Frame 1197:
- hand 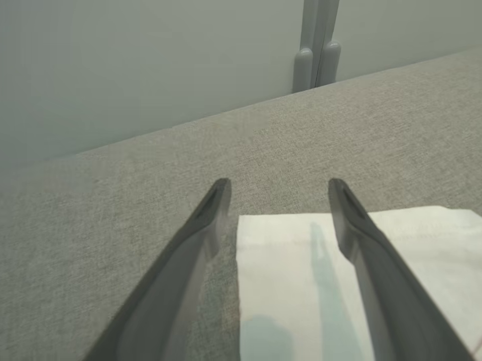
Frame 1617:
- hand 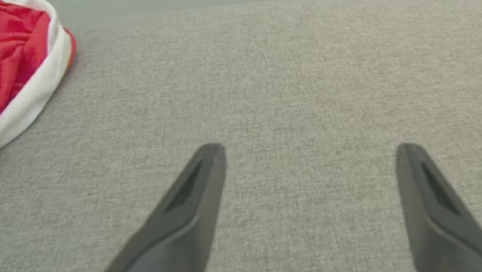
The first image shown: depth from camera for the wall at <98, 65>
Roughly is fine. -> 401 mm or so.
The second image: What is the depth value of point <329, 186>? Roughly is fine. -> About 171 mm.
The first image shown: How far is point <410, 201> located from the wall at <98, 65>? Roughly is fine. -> They're about 463 mm apart.
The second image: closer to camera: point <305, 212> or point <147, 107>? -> I'd say point <305, 212>.
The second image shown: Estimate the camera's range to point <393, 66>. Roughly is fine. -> I'd estimate 233 mm.
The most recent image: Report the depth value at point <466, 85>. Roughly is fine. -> Point <466, 85> sits about 212 mm away.
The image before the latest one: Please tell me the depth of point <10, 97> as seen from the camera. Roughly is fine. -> 404 mm, roughly.
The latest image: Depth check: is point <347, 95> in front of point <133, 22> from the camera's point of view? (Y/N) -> Y
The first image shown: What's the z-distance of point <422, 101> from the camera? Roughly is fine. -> 188 mm, roughly.
